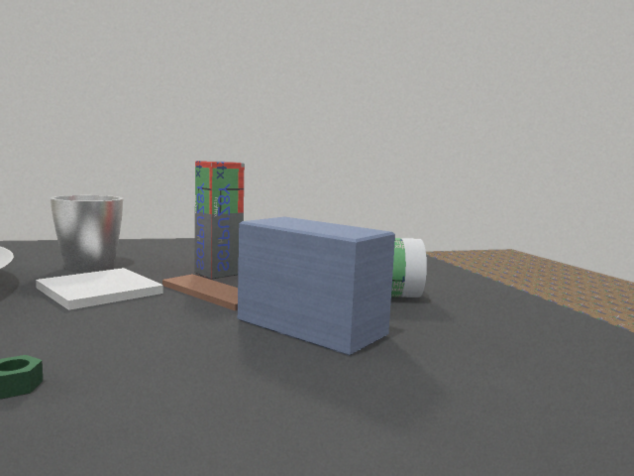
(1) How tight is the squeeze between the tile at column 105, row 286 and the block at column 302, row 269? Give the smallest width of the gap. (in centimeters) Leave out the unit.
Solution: 8.2
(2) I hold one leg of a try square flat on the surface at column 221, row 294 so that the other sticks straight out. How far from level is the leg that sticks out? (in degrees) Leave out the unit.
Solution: 88
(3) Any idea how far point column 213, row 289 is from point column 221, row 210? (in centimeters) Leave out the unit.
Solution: 7.3
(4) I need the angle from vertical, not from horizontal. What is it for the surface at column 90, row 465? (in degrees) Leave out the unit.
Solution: 90
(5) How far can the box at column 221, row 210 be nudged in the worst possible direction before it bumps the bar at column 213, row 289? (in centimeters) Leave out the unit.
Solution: 1.2
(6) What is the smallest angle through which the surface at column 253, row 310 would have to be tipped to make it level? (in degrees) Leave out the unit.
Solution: 90
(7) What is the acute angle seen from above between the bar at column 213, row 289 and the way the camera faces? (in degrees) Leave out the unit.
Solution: 50
